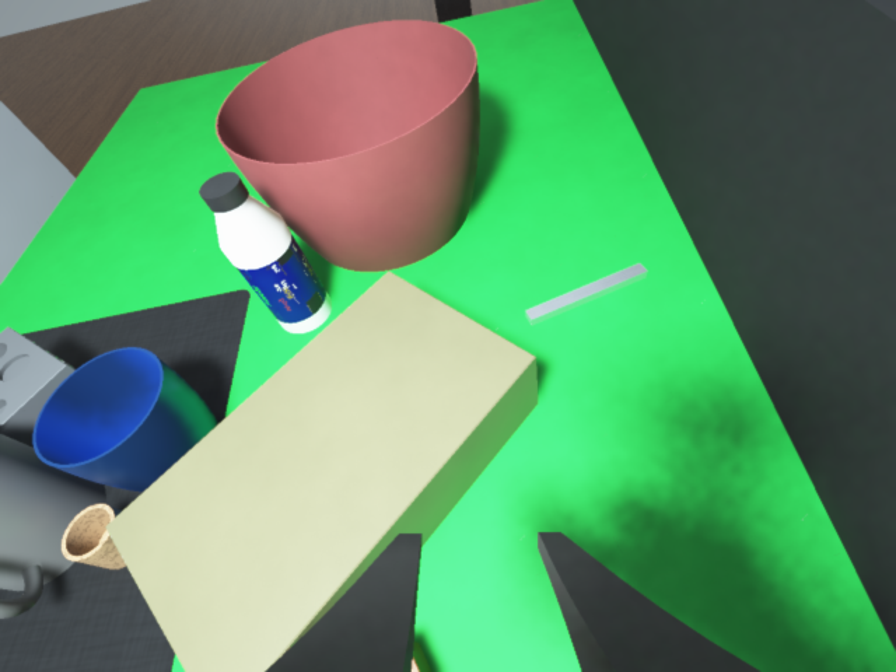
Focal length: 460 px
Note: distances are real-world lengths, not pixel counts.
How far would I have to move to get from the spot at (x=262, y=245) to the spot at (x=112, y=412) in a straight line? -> Roughly 179 mm
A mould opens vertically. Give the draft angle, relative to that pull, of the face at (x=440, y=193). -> Roughly 10 deg
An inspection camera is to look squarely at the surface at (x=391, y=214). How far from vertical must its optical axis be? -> Roughly 81 deg
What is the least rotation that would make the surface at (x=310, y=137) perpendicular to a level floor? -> Roughly 12 deg
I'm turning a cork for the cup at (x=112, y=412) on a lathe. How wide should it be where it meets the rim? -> Roughly 86 mm
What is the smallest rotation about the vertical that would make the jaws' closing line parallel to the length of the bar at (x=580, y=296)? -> Roughly 20 deg
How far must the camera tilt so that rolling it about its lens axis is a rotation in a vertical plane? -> Roughly 53 deg
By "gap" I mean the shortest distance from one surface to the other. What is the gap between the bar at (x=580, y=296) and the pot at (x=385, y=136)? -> Roughly 113 mm
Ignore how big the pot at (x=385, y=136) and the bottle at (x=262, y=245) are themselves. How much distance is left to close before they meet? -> Roughly 10 mm
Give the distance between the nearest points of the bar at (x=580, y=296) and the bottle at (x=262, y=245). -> Roughly 182 mm
